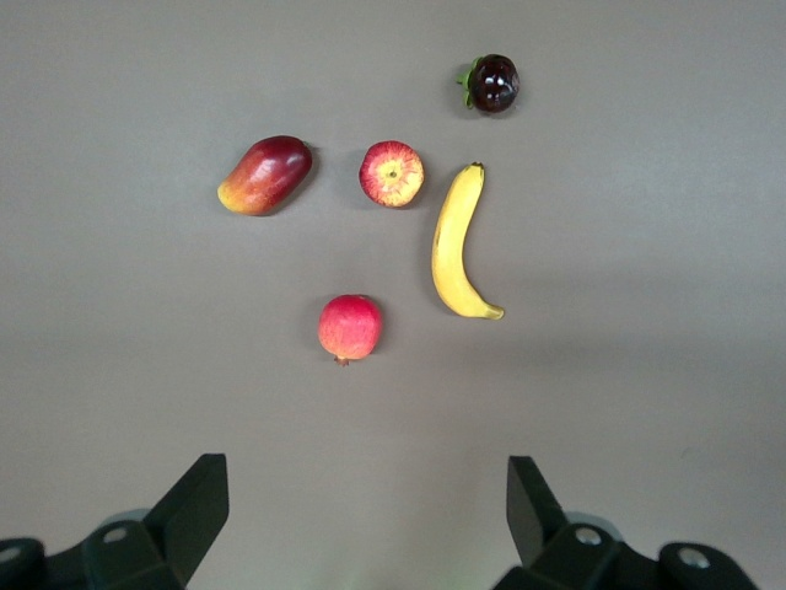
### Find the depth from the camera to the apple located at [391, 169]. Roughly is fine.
I'd say 53 centimetres.

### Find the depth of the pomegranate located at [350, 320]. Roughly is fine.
I'd say 56 centimetres.

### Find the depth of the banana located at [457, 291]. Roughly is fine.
I'd say 58 centimetres.

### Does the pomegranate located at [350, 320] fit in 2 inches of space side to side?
no

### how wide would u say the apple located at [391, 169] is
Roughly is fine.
7 centimetres or so.

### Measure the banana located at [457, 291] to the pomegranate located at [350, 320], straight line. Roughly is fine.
~13 centimetres

